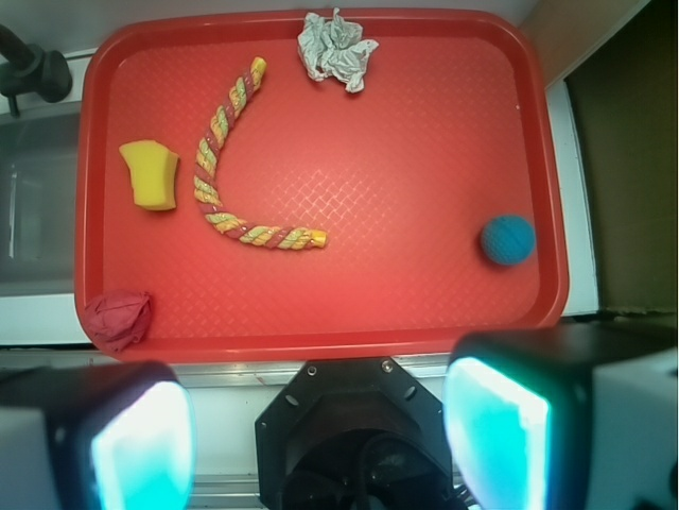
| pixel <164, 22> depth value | 12.0 in. |
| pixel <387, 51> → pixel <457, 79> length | 2.7 in. |
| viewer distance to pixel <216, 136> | 11.7 in. |
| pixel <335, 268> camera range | 11.5 in. |
